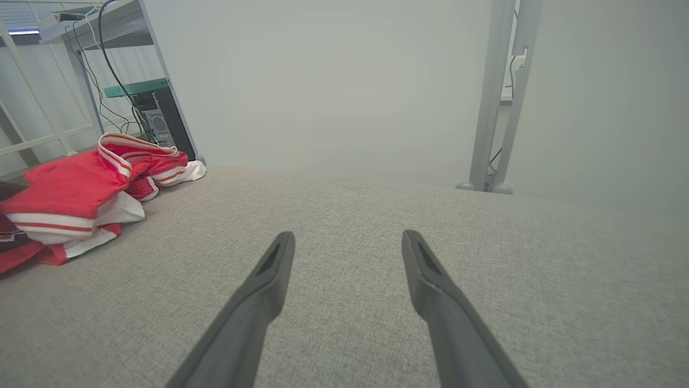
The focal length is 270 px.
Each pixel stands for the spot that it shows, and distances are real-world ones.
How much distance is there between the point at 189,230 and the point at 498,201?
315 millimetres

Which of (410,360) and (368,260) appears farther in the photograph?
(368,260)

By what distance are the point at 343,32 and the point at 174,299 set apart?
600 mm

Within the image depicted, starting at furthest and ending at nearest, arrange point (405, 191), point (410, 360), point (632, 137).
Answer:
point (632, 137)
point (405, 191)
point (410, 360)

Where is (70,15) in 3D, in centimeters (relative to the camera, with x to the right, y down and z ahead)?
(-118.9, -87.1, 107.3)

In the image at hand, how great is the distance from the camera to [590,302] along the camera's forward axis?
0.15m

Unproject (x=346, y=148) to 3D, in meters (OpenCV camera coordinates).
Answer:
(0.006, -0.177, 0.701)

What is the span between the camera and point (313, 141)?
74.2cm

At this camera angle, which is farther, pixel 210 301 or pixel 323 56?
pixel 323 56

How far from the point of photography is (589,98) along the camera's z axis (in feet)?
1.41

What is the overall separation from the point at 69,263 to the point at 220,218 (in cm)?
13.9

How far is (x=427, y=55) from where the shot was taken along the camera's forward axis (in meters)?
0.51

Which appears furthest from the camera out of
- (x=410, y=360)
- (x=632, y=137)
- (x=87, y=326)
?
(x=632, y=137)

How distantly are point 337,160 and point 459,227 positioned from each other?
1.785 ft

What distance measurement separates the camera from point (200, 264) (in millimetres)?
216

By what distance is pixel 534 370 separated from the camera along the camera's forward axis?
0.12m

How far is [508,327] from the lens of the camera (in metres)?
0.14

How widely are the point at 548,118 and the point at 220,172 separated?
59.2 cm

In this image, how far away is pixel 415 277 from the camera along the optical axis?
85 mm

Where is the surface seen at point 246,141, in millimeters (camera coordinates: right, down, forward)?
(-318, -241, 870)

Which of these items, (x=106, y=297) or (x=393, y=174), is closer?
(x=106, y=297)

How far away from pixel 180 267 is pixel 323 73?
57.0 cm

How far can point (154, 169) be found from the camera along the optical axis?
1.164 feet
